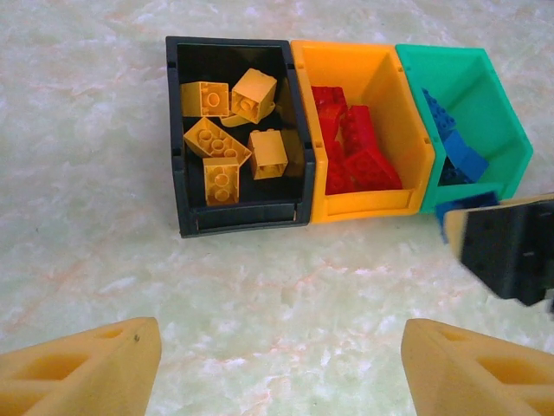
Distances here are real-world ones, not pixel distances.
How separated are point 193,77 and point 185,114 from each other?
4.2 cm

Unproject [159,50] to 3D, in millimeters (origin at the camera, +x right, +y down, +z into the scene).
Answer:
(-140, -187, 402)

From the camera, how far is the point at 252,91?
1.101 feet

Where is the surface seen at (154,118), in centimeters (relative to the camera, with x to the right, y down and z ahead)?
(-13.3, -9.7, 36.8)

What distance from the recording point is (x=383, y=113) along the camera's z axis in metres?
0.386

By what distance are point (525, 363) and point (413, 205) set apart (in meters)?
0.297

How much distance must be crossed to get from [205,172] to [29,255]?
0.170 metres

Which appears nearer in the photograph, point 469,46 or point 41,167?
point 41,167

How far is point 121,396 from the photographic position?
7.3cm

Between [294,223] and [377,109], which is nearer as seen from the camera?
[294,223]

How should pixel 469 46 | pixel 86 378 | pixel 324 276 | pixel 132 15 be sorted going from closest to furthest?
1. pixel 86 378
2. pixel 324 276
3. pixel 132 15
4. pixel 469 46

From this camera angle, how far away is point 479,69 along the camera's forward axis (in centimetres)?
39.7

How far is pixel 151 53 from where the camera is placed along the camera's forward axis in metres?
0.398

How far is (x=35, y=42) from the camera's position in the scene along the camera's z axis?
37.3cm

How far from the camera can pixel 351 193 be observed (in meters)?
0.330

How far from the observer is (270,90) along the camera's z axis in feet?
1.124

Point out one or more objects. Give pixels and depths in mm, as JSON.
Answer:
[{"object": "yellow bricks", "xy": [226, 143], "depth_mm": 354}, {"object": "black bin", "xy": [186, 185], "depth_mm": 282}]

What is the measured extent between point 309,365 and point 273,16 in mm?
433
